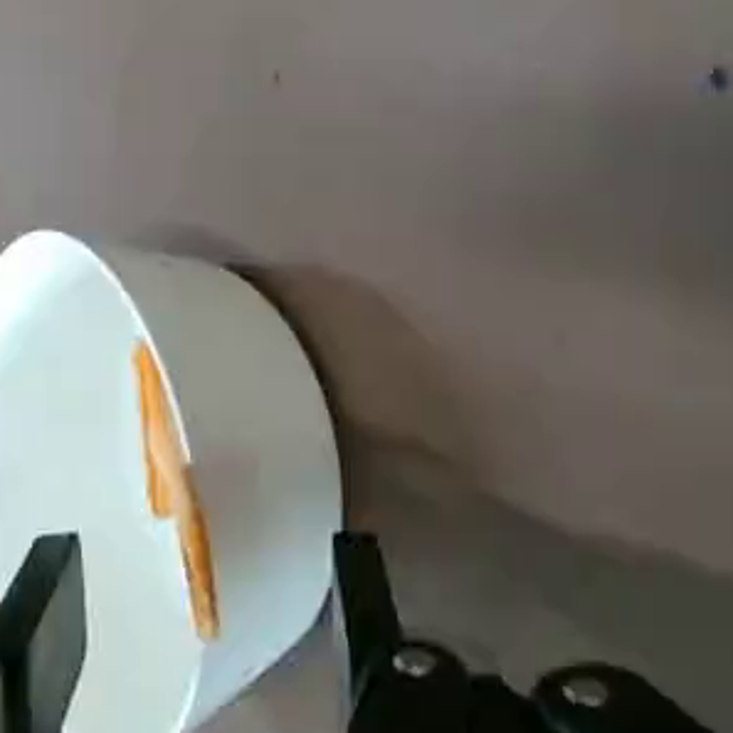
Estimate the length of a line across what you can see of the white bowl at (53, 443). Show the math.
Physical size ~ 9.6 cm
Opposite edges: (120, 247), (190, 731)
Size in the image = sqrt((190 - 120)**2 + (731 - 247)**2) = 489 px
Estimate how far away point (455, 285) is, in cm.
18.1
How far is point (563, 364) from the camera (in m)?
0.163
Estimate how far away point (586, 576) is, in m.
0.162
